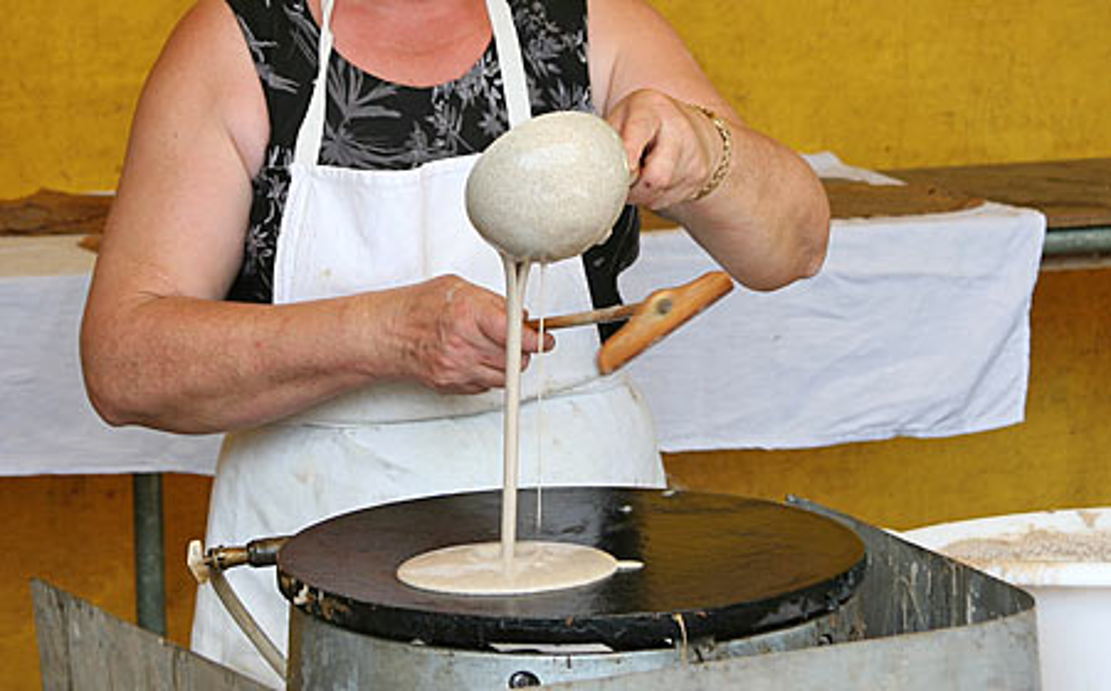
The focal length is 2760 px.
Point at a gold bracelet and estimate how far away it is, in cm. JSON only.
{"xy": [724, 154], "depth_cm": 218.8}
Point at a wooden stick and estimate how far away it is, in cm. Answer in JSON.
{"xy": [660, 319], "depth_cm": 209.0}
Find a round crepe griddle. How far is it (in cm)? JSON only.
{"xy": [620, 608], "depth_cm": 180.1}
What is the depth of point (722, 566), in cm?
189.9
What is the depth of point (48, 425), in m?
2.943
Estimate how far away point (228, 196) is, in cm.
227.5
